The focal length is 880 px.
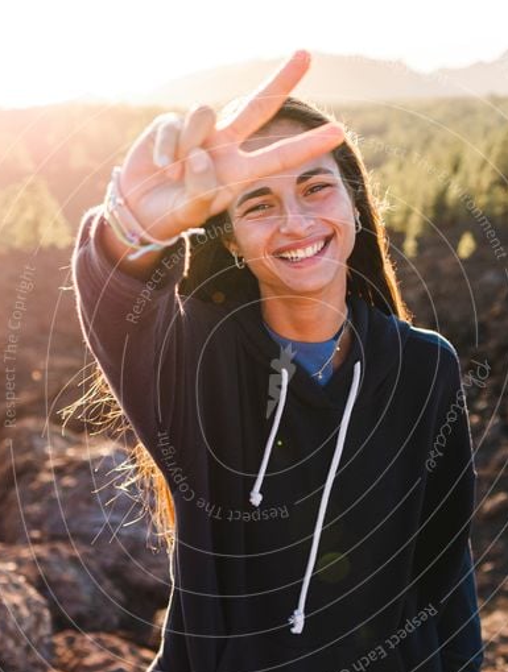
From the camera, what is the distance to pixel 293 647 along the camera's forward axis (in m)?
2.33

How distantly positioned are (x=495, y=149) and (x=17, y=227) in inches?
548

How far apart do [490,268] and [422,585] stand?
1572 cm

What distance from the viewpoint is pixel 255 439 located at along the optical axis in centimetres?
234

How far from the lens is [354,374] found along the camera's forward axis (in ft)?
7.89

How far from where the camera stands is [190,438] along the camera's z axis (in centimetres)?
223

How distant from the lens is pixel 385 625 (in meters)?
2.42

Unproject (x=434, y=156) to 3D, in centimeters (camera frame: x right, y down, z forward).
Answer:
(701, -694, 3466)

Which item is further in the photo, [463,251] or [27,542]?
[463,251]

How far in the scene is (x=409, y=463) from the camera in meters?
2.48

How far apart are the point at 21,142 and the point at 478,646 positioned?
1458 inches

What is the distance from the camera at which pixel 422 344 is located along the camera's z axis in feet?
8.22

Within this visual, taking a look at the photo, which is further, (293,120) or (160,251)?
(293,120)

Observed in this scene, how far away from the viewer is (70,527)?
289 inches

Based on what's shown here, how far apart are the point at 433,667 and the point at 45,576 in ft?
15.3

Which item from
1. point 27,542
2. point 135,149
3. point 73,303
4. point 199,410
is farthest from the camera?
point 73,303

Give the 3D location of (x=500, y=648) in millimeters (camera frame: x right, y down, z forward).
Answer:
(2042, 2587, 7023)

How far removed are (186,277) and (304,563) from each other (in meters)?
0.84

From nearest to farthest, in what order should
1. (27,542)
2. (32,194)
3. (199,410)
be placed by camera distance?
(199,410) → (27,542) → (32,194)

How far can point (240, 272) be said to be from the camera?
2.43 m

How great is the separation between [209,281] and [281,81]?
66cm

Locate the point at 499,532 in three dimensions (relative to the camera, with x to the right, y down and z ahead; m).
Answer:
(2.66, 2.13, 9.32)

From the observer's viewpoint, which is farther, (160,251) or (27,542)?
(27,542)
